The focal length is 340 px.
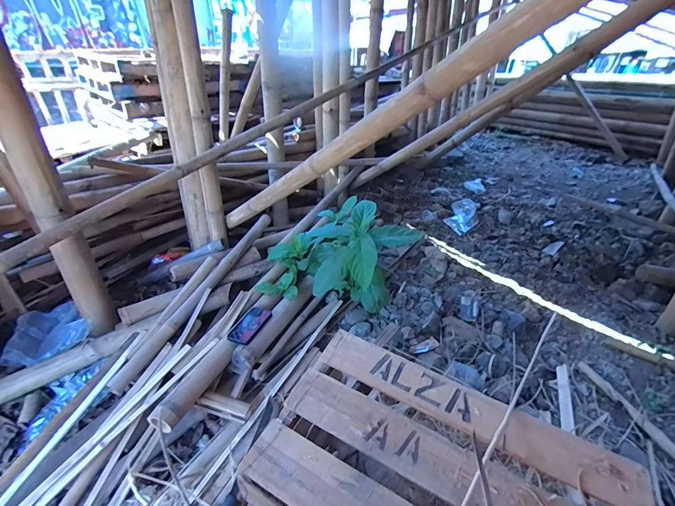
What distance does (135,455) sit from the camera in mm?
859

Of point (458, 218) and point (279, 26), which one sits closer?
point (279, 26)

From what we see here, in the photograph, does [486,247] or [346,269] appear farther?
[486,247]

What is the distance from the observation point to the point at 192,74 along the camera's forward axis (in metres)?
1.166

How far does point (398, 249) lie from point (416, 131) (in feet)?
4.331

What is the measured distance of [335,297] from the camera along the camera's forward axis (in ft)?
4.665

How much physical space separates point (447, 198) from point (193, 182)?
62.22 inches

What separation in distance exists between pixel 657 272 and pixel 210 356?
1.895 metres

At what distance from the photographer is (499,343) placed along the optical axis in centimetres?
129.7

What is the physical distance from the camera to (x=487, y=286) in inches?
61.79

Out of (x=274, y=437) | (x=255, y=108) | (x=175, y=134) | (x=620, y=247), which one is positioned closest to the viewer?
(x=274, y=437)

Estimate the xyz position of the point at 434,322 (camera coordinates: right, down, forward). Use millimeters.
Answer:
(400, 287, 1389)

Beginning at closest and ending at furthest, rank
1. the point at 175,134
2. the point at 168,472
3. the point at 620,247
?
1. the point at 168,472
2. the point at 175,134
3. the point at 620,247

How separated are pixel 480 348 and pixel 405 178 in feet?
5.382

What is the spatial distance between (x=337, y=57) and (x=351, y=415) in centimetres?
173.7

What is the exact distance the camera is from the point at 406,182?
2519 mm

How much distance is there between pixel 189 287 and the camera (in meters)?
1.206

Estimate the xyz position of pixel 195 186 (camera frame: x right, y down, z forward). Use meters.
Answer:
(-0.558, -0.261, 1.331)

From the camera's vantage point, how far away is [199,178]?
1.295m

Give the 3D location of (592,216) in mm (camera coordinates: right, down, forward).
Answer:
(1632, -231, 2155)

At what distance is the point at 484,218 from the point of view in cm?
207.8

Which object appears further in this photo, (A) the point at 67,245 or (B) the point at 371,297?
(B) the point at 371,297

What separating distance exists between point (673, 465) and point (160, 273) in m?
1.867
